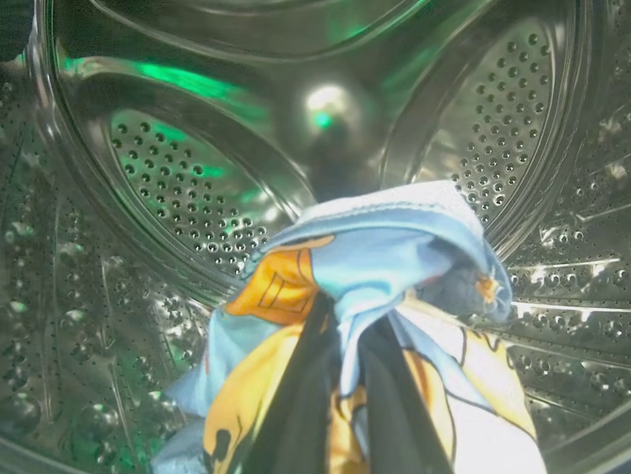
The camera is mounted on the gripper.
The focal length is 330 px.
Operator: Estimate the distance that separates pixel (439, 104) and pixel (327, 89).
1) 10.8 centimetres 2) 7.2 centimetres 3) 16.0 centimetres 4) 4.9 centimetres
Robot: 1
Operator: Estimate the distance that separates pixel (418, 30) and pixel (305, 100).
1) 11.2 centimetres 2) 5.2 centimetres 3) 7.6 centimetres 4) 16.4 centimetres
Robot: 1
Operator: Estimate the distance that separates pixel (419, 88) and pixel (331, 39).
1) 8.9 centimetres 2) 5.9 centimetres 3) 3.9 centimetres 4) 2.6 centimetres
Robot: 1
Operator: the depth at pixel (439, 104)?
1) 291.5 centimetres 2) 138.1 centimetres 3) 31.0 centimetres 4) 65.4 centimetres
Robot: 3
Operator: Am I right that pixel (331, 39) is closer to the camera than pixel (352, 182), or not?
1) Yes 2) No
Robot: 1
Operator: Depth estimate for pixel (419, 88), please.
1) 15.9 centimetres 2) 30.3 centimetres 3) 57.4 centimetres 4) 109.0 centimetres
Robot: 2
